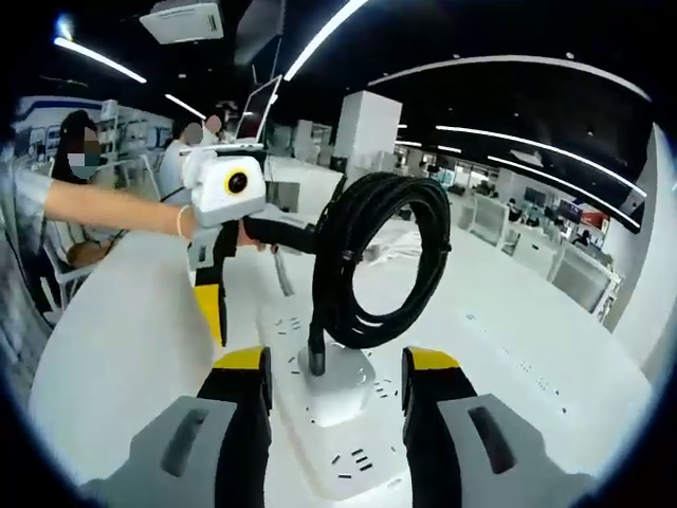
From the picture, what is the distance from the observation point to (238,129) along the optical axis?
31.05 inches

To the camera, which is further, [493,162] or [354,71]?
[493,162]

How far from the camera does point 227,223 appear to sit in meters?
0.22

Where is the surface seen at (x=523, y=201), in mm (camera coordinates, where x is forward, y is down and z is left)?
(3472, -1093, -4015)

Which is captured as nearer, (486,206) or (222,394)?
(222,394)

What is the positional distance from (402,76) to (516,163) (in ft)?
10.62

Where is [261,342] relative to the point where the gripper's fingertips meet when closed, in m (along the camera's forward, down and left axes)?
(0.080, 0.037, 0.088)

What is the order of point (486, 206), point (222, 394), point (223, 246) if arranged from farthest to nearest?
point (486, 206), point (223, 246), point (222, 394)

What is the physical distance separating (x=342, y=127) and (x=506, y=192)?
391.4 cm

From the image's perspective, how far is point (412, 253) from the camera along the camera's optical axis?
0.48 metres

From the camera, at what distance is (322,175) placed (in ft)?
6.49

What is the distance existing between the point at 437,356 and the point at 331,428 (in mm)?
87

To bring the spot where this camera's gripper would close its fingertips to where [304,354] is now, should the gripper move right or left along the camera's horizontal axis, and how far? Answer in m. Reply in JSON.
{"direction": "left", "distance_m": 0.038}

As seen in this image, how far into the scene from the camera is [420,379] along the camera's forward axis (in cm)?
7.7

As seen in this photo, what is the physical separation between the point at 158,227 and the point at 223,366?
25.2 centimetres

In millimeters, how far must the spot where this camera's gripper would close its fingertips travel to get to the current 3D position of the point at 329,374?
51

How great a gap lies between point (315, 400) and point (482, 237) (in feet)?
7.66

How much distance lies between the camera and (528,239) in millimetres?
1465

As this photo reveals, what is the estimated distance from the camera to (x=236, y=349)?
0.19m

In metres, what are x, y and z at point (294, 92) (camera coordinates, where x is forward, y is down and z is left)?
(4.314, -3.846, 1.007)

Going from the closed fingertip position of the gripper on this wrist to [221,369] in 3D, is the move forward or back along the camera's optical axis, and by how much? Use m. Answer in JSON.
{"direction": "back", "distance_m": 0.052}

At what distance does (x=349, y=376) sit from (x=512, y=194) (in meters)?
5.39

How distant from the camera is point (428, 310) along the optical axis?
0.999 feet

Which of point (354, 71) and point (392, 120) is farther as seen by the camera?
point (392, 120)

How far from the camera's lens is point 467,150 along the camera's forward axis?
4124 millimetres

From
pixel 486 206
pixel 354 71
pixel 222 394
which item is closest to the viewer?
pixel 222 394

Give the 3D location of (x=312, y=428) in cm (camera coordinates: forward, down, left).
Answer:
(11.4, 11.7, 1.6)
